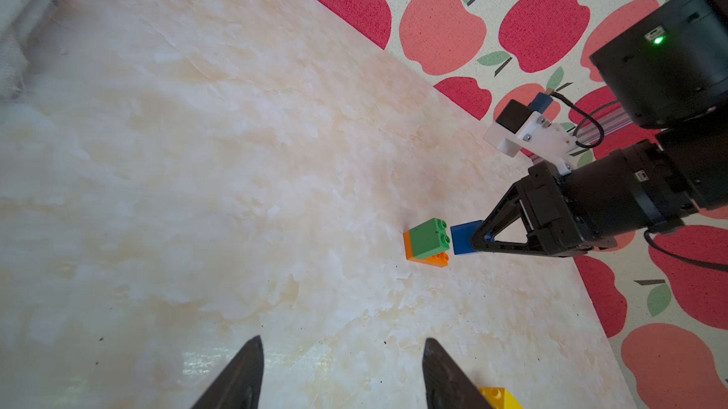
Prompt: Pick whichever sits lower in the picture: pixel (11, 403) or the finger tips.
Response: pixel (11, 403)

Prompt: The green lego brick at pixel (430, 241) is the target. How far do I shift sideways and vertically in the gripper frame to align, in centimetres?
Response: right 9.4, then down 8.4

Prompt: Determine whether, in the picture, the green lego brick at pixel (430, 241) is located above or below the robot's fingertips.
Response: above

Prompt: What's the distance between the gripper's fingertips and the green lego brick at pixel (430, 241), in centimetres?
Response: 21.8

